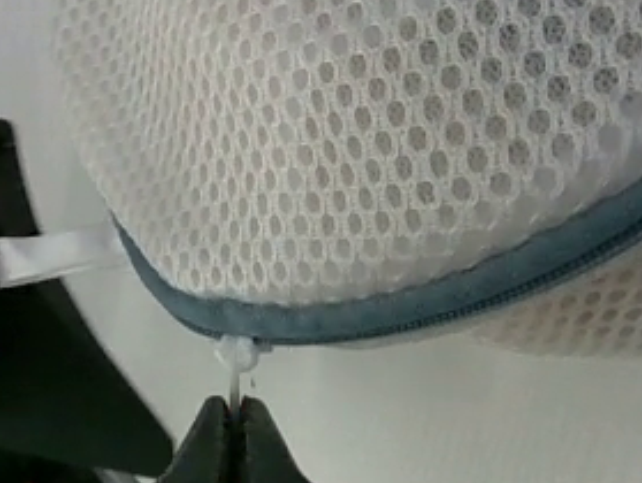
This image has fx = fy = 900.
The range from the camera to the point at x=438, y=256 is 126 mm.
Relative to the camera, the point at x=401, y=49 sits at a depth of 127 mm.
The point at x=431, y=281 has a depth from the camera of 128 mm.
